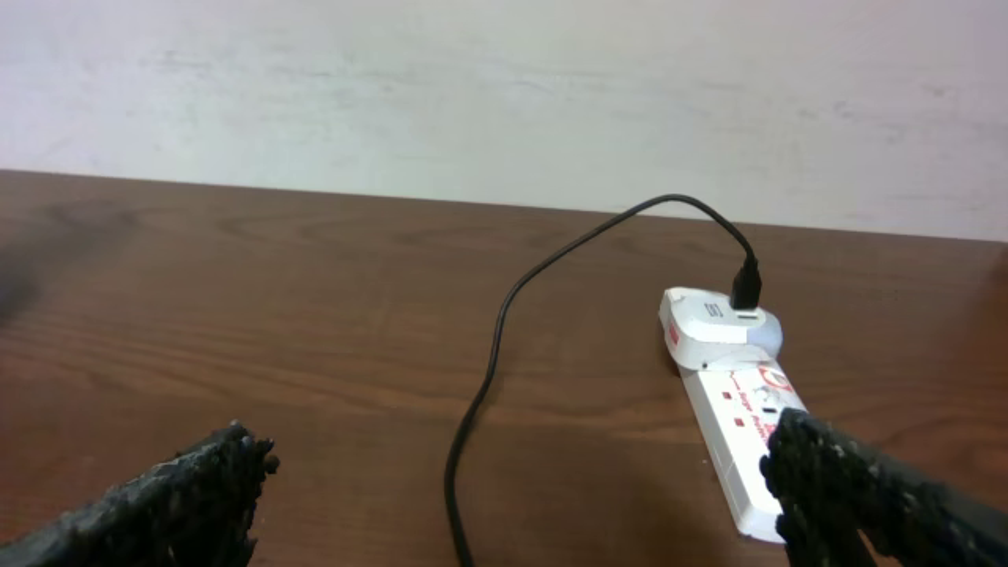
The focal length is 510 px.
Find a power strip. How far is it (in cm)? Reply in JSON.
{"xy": [722, 340], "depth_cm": 31.9}
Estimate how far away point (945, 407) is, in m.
0.350
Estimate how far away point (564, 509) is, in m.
0.270
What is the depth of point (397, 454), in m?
0.297
